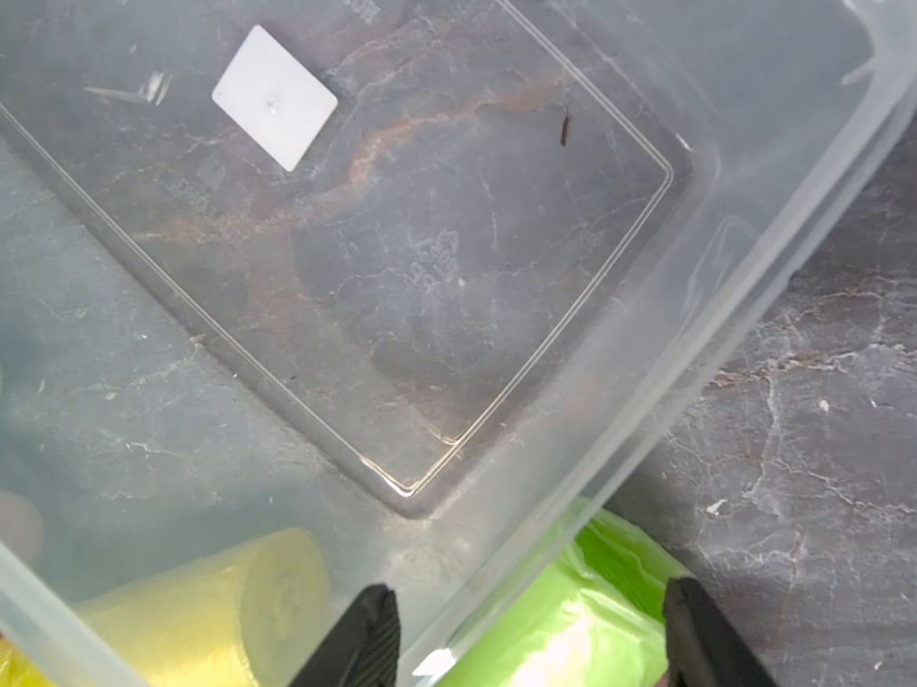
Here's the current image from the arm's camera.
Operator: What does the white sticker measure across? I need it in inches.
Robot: 1.6 inches
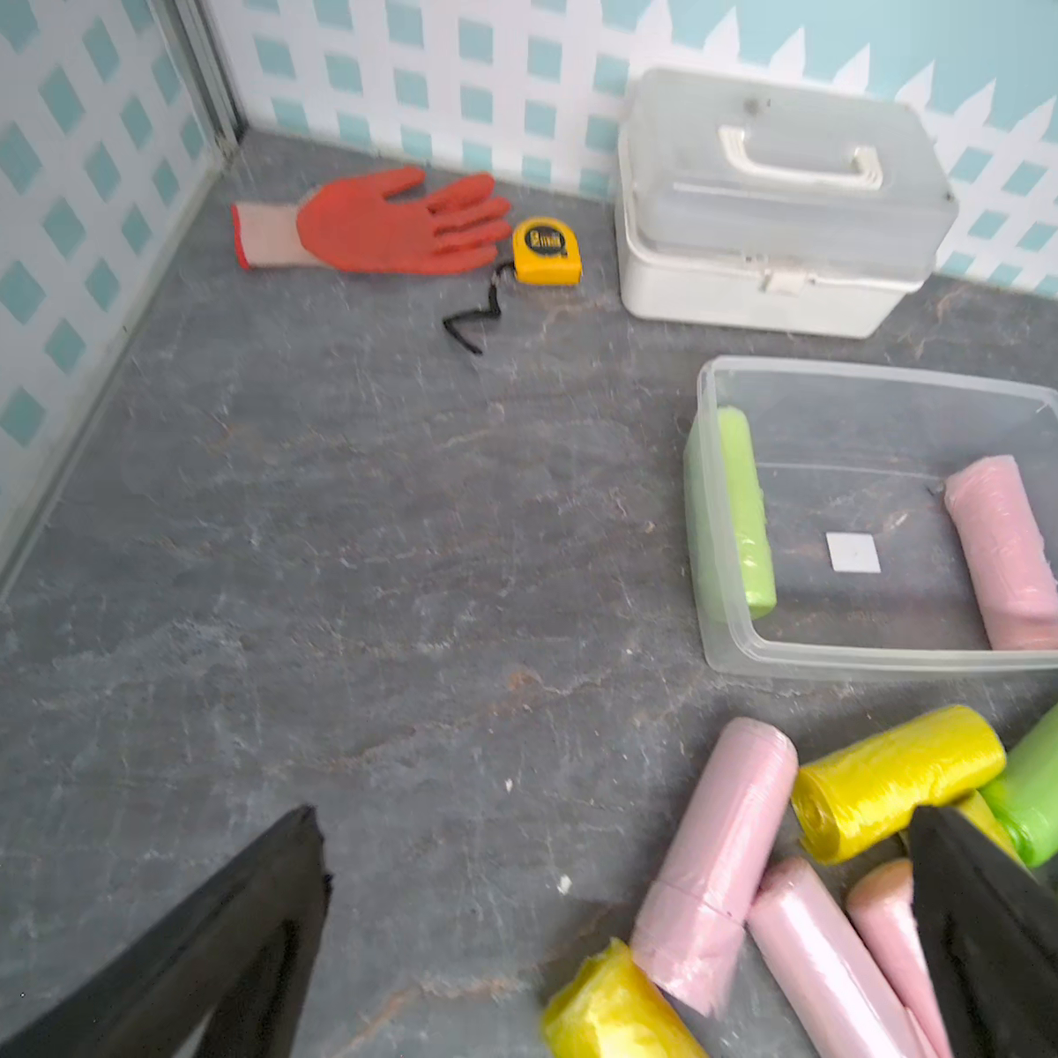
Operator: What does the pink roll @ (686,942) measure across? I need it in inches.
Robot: 1.9 inches
